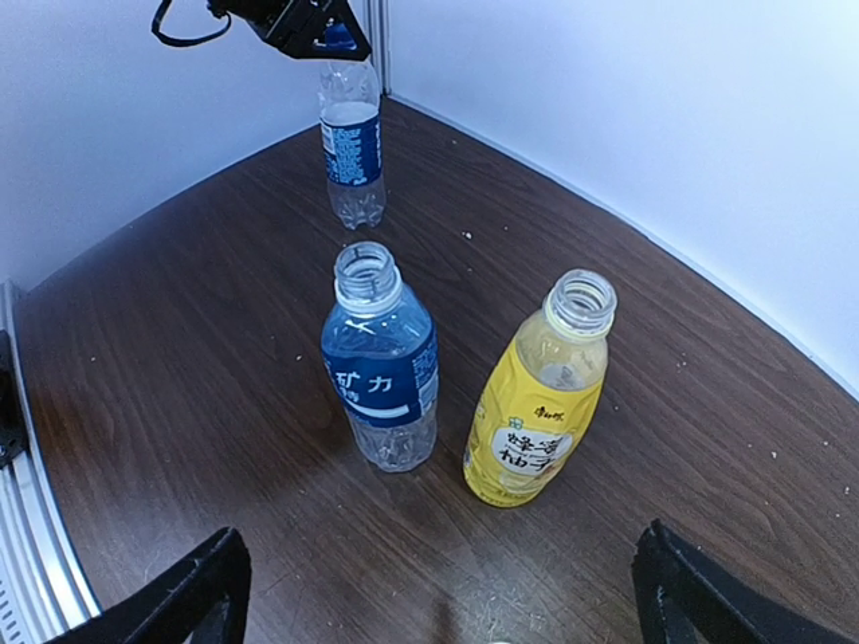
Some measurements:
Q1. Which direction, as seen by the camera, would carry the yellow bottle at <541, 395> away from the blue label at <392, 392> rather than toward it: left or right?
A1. right

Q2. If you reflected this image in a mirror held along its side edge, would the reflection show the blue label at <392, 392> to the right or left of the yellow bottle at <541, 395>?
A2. right

